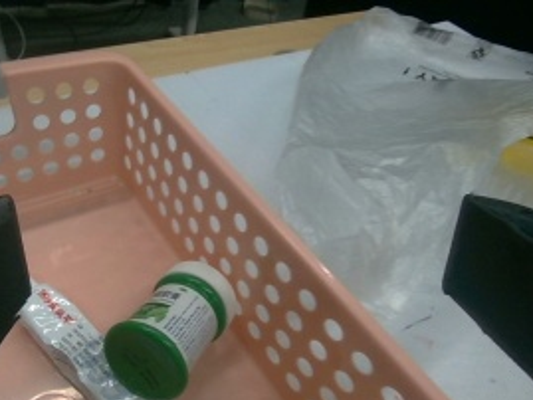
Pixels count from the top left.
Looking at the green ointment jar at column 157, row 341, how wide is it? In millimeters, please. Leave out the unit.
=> 32
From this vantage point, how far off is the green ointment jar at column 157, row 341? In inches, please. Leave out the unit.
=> 6.6
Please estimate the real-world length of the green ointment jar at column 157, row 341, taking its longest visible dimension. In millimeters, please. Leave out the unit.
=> 63
